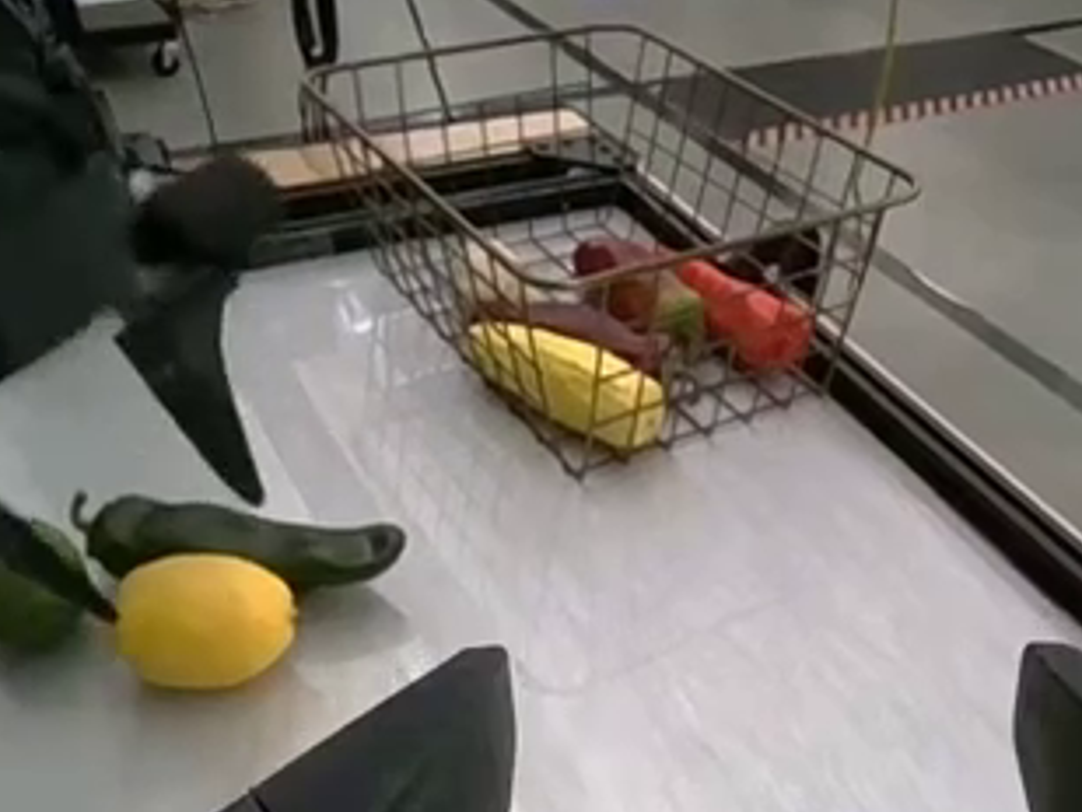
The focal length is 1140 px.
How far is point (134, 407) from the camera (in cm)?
59.1
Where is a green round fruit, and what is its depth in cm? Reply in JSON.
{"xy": [12, 607], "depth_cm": 43.5}
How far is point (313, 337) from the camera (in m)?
0.657
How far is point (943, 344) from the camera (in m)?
2.290
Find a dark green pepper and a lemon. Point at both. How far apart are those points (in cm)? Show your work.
Dark green pepper: pixel (145, 530), depth ≈ 45.8 cm
Lemon: pixel (208, 607), depth ≈ 42.0 cm
Gap across the image ≈ 4.9 cm
Depth gap = 45.8 - 42.0 = 3.8 cm
Distance = √(gap across the image² + depth gap²) = √(4.9² + 3.8²) = 6.2 cm
